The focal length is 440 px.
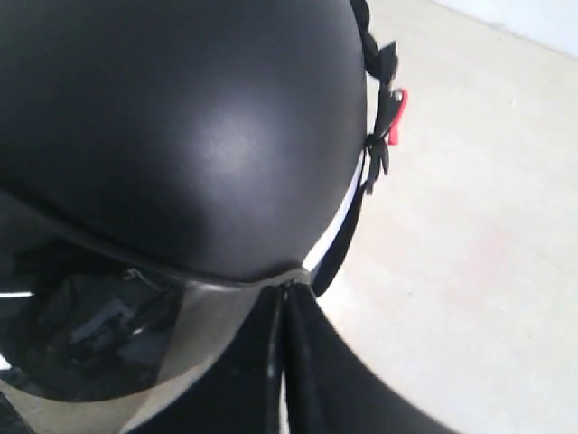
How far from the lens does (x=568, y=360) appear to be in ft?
1.391

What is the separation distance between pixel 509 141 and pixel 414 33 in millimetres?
201

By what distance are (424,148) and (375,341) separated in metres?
0.234

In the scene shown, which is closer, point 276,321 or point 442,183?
point 276,321

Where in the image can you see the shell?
[181,118]

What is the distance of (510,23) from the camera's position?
0.543m

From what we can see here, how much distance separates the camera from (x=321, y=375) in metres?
0.075

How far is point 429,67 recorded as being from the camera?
58.8 centimetres

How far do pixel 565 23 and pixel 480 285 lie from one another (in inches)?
12.02

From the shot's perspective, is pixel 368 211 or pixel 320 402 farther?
pixel 368 211

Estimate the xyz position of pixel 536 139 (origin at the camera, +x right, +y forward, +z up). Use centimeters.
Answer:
(28.9, 52.2, 6.4)

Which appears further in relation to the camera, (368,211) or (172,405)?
(368,211)

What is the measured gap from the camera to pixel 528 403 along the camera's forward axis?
1.359ft

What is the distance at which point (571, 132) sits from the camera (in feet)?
1.701

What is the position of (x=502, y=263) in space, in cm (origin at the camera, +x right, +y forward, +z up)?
(22.5, 47.0, -7.2)

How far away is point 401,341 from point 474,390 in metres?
0.077

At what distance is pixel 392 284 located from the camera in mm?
480

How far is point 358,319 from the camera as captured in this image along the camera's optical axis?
47.0cm
